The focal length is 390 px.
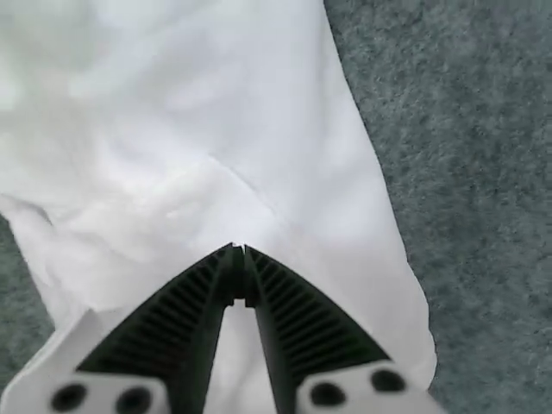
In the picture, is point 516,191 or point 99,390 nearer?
point 99,390

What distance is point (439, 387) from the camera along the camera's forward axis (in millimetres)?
208

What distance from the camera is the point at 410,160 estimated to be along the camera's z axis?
6.34 inches

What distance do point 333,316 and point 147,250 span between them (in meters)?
0.088

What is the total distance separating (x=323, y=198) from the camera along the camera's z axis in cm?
16.2

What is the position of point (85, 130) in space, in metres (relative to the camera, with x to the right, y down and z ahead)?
(-0.067, -0.026, 0.142)

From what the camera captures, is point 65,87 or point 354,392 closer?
point 354,392

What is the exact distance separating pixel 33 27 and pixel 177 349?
4.53 inches

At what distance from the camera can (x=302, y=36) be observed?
0.139 metres

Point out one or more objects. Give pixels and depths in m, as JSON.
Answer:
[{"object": "white shirt", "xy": [216, 113], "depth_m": 0.145}]

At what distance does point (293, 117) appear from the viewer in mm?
149

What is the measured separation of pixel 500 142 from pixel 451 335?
0.097m

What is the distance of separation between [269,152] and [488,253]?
113 mm

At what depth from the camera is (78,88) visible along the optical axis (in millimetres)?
136

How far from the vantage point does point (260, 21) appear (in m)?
0.135

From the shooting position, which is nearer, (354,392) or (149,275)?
(354,392)

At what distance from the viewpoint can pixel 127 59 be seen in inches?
5.22

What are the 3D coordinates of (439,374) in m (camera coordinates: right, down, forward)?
(0.087, 0.090, 0.205)
